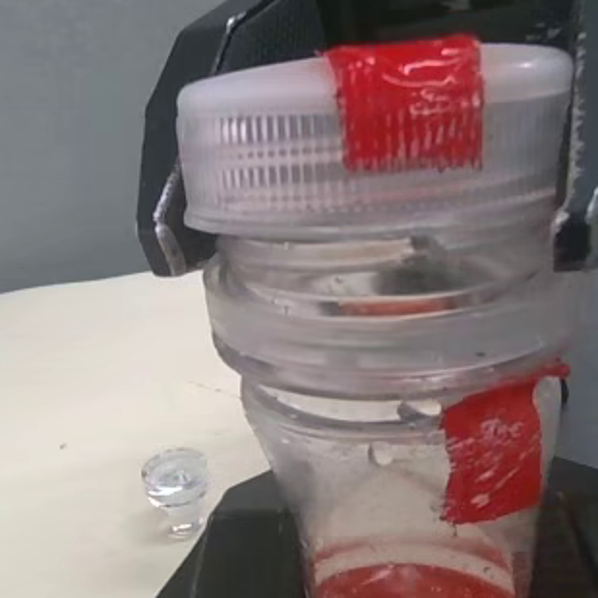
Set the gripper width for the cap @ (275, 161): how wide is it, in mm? Something like 14 mm.
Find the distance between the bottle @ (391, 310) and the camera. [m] It's about 0.064 m away.
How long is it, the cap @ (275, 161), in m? I'd say 0.033 m.
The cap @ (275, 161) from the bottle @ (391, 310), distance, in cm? Around 1.5 cm.
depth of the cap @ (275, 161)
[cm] It's roughly 6.1 cm from the lens.
